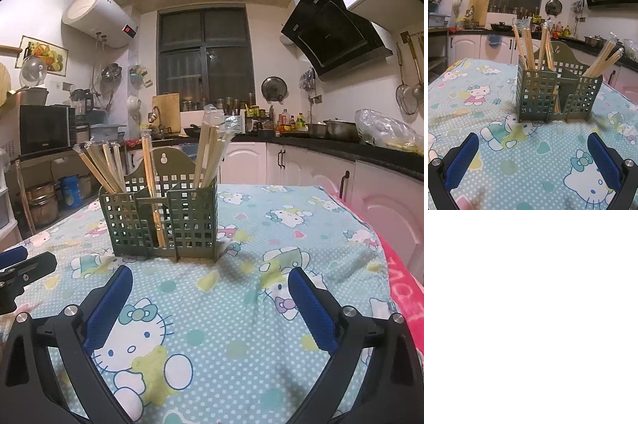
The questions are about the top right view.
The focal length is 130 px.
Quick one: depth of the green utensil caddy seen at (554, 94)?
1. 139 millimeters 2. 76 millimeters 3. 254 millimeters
3
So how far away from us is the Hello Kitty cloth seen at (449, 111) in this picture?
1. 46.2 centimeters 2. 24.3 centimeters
2
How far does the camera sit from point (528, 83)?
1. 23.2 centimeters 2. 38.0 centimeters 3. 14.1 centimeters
1
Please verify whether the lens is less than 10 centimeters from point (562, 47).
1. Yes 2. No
2
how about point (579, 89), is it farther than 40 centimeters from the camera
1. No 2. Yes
1
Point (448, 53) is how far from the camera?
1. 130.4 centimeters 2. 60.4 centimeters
1
